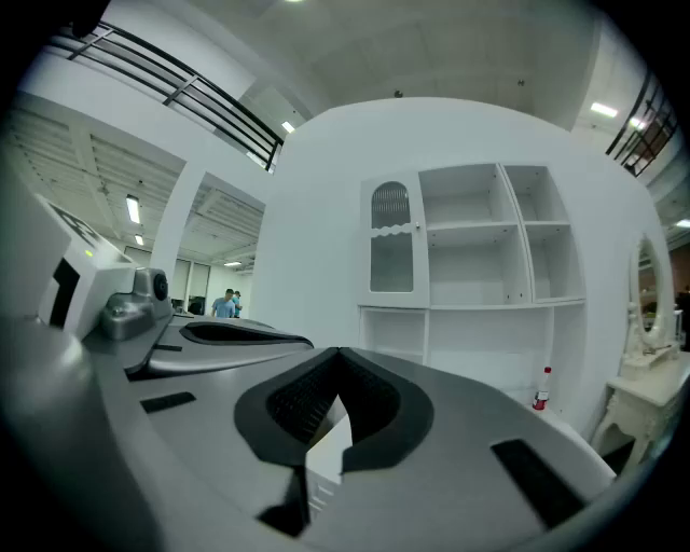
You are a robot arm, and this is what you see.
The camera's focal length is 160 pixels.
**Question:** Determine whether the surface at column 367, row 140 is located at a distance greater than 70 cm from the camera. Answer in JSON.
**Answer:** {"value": true}

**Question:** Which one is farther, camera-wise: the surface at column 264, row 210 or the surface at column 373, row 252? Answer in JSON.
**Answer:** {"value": "surface at column 264, row 210"}

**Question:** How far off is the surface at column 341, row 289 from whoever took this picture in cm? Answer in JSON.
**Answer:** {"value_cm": 103.7}

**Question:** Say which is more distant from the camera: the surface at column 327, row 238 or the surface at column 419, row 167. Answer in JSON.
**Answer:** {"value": "surface at column 327, row 238"}

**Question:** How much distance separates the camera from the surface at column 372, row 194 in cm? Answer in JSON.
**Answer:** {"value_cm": 76.5}

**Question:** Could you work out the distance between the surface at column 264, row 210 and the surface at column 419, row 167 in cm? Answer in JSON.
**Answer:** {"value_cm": 166.7}

